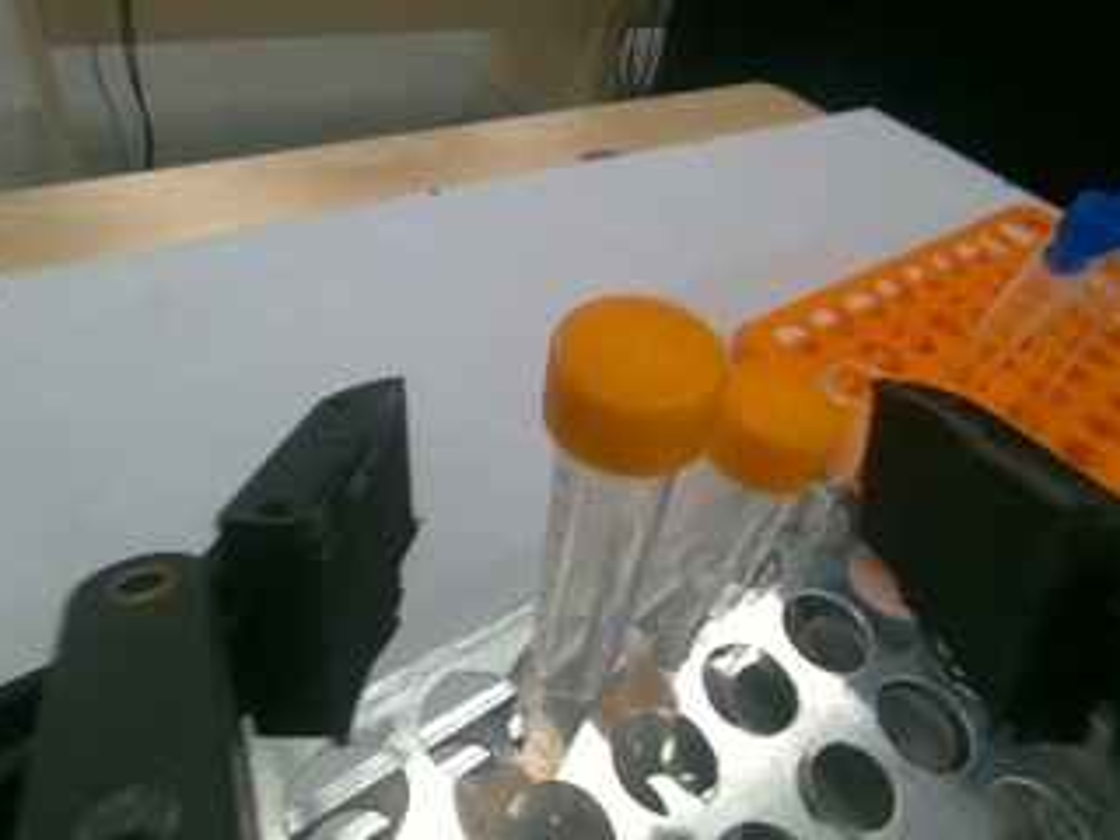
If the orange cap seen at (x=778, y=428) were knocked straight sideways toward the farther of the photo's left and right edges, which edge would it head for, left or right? Left.
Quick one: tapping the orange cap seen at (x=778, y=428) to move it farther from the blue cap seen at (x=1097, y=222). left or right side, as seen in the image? Right.
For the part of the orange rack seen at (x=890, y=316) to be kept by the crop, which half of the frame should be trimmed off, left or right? Left.
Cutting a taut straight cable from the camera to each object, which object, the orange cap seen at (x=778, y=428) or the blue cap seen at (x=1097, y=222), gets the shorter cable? The orange cap.
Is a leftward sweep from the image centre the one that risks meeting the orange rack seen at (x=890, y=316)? No.
